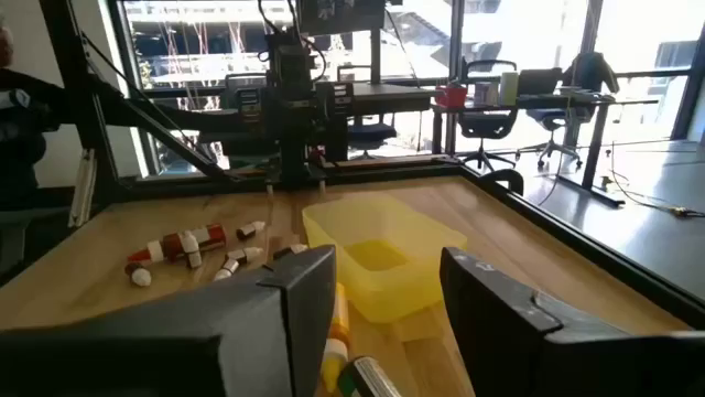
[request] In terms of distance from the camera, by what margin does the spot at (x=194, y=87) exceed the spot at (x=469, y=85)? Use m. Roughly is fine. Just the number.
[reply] 0.7
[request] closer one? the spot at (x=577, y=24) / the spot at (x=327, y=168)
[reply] spot at (x=327, y=168)
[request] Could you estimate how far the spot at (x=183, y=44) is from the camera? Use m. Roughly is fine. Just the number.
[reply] 3.3
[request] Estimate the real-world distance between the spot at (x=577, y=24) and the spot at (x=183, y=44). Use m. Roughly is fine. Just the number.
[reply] 3.9
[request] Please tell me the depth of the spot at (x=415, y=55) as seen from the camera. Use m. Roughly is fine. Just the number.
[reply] 3.5
